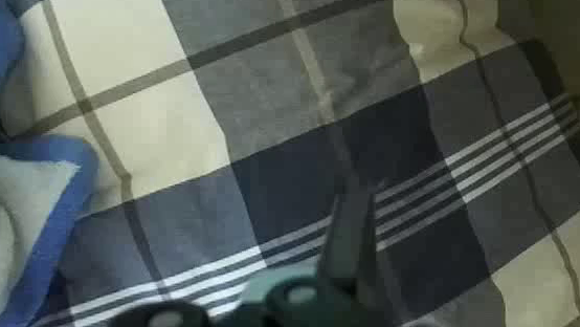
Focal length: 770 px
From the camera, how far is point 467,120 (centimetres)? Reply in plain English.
53.1cm from the camera.
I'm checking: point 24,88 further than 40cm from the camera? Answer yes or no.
Yes
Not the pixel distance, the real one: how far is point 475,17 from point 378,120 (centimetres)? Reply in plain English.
10.6cm or so.
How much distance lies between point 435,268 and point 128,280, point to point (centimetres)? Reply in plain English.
Around 22.0cm.
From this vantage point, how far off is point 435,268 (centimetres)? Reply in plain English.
I'd estimate 54.0cm.
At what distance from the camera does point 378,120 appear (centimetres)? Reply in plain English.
Maybe 52.5cm.
